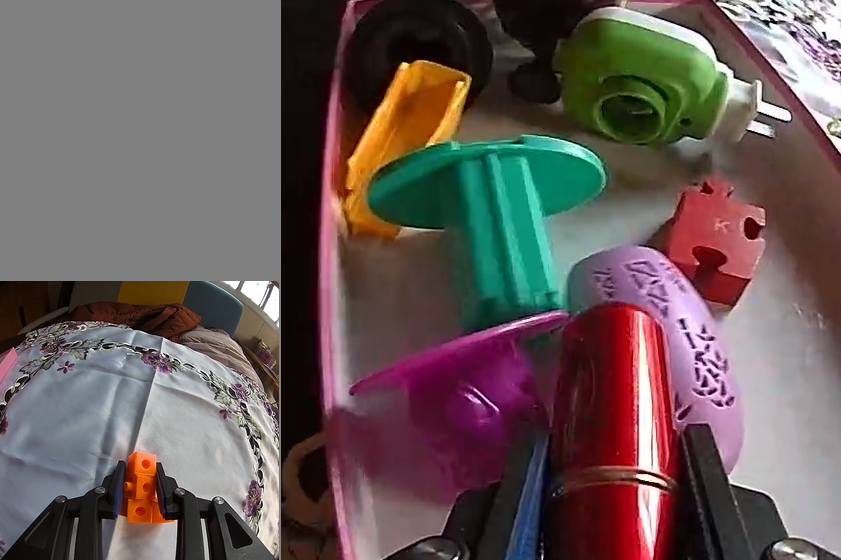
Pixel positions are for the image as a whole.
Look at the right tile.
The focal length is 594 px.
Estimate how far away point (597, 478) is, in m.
0.099
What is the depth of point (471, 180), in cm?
16.7
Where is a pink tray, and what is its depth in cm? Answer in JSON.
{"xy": [835, 381], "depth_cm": 19.2}
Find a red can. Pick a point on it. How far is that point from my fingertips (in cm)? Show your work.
Where the fingertips would meet: at (612, 437), depth ≈ 13.1 cm
Red can: at (615, 459), depth ≈ 10.1 cm
Forward = object depth - fingertip depth = 10.1 - 13.1 = -3.0 cm
Right of the fingertips ≈ 0.1 cm
Down from the fingertips ≈ -0.4 cm
Straight-line distance = sqrt(forward^2 + right^2 + down^2) = sqrt((-3.0)^2 + 0.1^2 + (-0.4)^2) = 3.0 cm
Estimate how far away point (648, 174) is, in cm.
23.5
